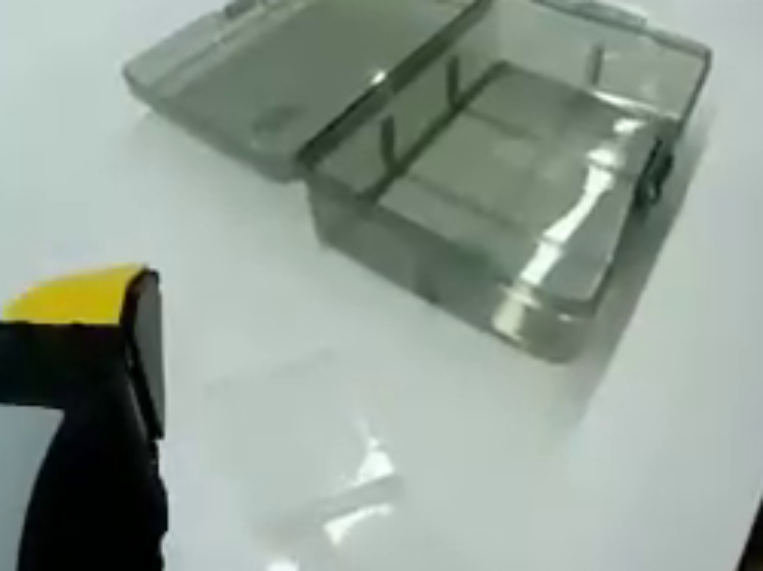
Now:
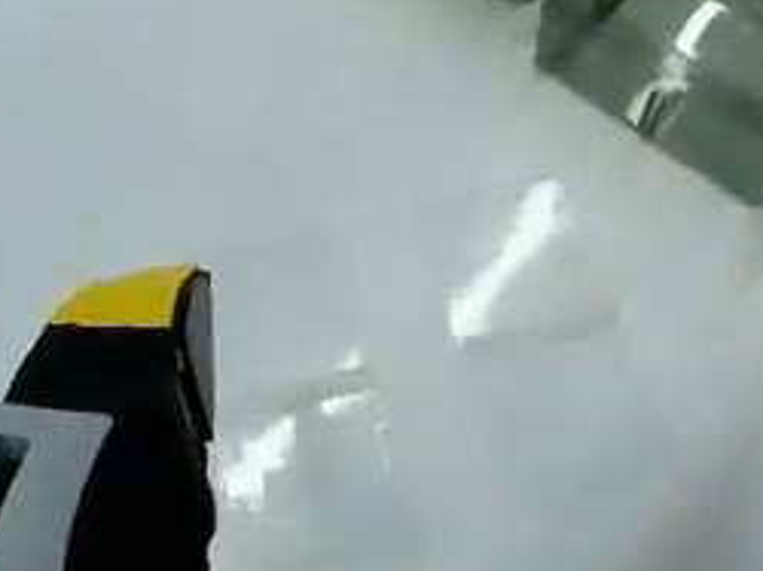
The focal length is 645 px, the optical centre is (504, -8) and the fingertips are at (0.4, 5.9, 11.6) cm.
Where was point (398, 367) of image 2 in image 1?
[198, 546]
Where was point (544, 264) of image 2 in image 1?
[331, 439]
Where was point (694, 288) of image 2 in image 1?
[494, 456]
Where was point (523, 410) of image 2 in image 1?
out of view
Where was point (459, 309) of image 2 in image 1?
[251, 486]
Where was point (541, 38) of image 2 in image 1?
[317, 213]
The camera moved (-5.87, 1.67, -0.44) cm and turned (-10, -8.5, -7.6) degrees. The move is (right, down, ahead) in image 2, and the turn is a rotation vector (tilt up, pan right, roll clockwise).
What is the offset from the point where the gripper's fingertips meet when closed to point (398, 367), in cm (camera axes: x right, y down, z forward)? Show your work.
Same point in image 1: (198, 546)
Lens distortion: too large to triangulate
Estimated depth: about 16.7 cm
Right of the camera: about -3.2 cm
Down from the camera: about 11.2 cm
Offset = (right, down, depth) - fingertips = (-3.2, 11.2, 16.7) - (0.4, 5.9, 11.6) = (-3.6, 5.3, 5.1) cm
Would the fingertips close on that exact spot? no
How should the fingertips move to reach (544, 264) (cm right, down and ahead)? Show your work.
Same point in image 1: (331, 439)
Lens distortion: too large to triangulate
Estimated depth: about 19.9 cm
Right of the camera: about 1.3 cm
Down from the camera: about 8.9 cm
Offset = (right, down, depth) - fingertips = (1.3, 8.9, 19.9) - (0.4, 5.9, 11.6) = (0.9, 3.0, 8.3) cm
Would the fingertips close on that exact spot? no
